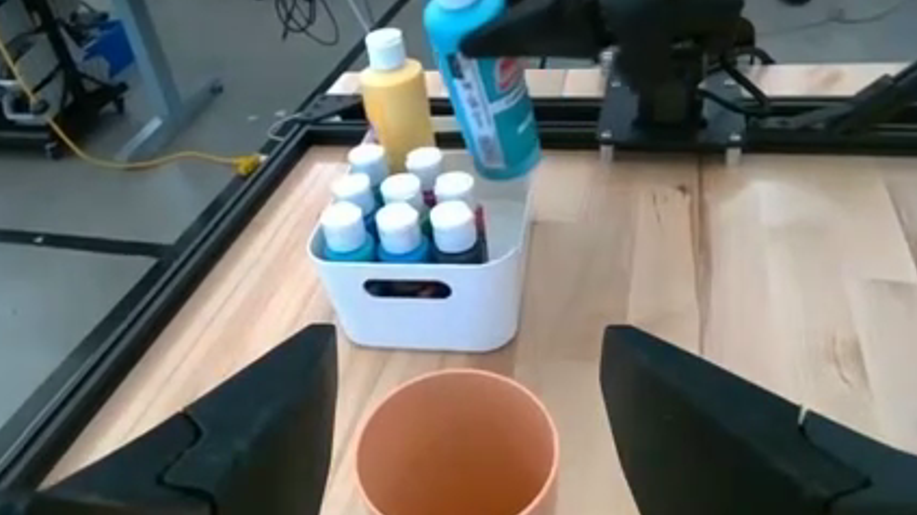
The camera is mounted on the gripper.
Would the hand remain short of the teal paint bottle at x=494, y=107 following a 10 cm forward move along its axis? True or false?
true
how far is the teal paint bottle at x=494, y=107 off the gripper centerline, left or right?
right: 42 mm
